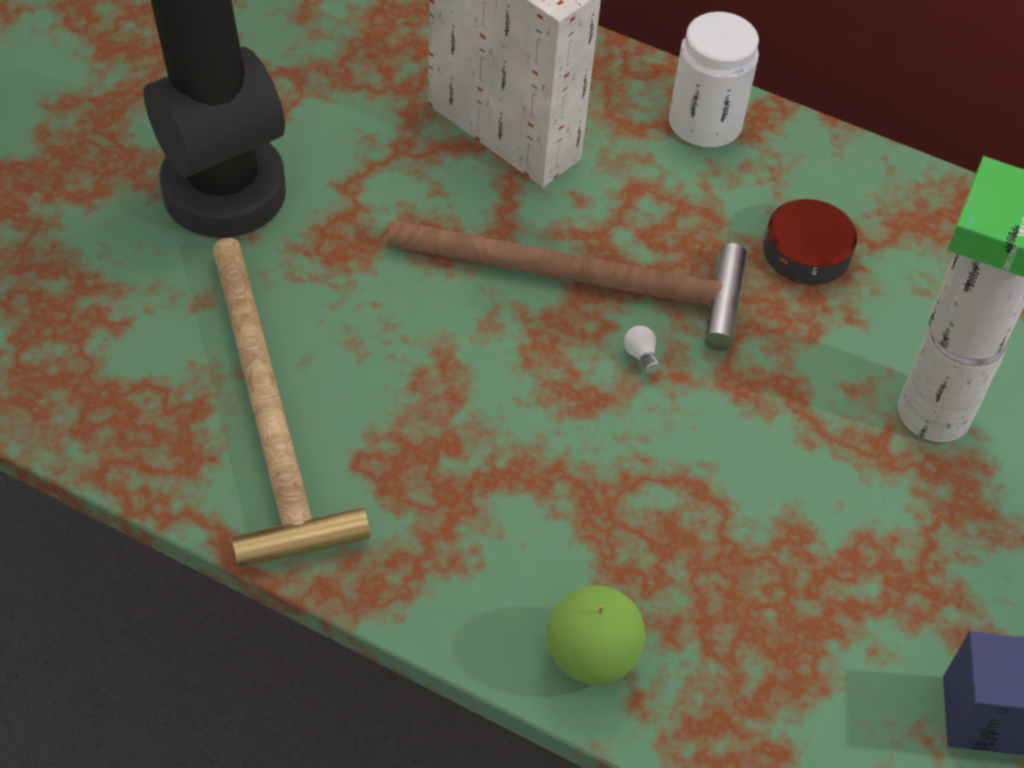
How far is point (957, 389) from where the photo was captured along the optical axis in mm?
1408

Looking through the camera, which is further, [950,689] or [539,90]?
[539,90]

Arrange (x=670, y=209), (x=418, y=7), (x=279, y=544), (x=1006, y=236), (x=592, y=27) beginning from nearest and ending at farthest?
(x=1006, y=236) → (x=279, y=544) → (x=592, y=27) → (x=670, y=209) → (x=418, y=7)

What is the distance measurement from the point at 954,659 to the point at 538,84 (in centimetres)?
63.2

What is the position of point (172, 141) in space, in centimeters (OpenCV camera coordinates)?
(-30.5, -21.8, 149.7)

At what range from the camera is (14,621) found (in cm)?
227.1

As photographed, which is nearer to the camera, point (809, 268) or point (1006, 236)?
point (1006, 236)

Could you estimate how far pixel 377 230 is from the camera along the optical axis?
158.9 centimetres

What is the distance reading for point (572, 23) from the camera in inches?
58.32

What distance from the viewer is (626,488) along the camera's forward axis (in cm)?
143.0

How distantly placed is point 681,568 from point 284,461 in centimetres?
34.4

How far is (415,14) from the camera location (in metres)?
1.772

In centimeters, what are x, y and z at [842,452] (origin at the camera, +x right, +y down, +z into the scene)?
(29.0, 6.0, 146.4)

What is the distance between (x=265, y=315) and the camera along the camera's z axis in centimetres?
152.1

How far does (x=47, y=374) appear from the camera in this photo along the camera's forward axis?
1.470 m

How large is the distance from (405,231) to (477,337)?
127mm

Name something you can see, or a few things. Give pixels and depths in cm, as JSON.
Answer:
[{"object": "bulb", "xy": [642, 346], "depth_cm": 149.3}, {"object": "hammer", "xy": [596, 272], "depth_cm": 154.3}]

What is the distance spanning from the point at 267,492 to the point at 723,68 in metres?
0.594
